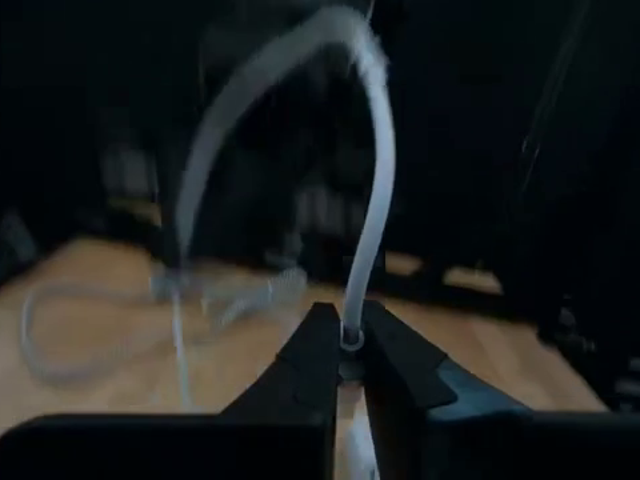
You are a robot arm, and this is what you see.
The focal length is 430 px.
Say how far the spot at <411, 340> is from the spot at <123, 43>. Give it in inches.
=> 48.7in
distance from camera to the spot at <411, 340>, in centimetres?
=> 8.1cm
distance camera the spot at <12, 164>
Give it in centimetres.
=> 122.5cm
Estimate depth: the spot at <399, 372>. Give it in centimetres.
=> 6.9cm
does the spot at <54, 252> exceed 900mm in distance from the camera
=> no
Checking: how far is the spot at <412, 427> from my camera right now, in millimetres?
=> 63mm
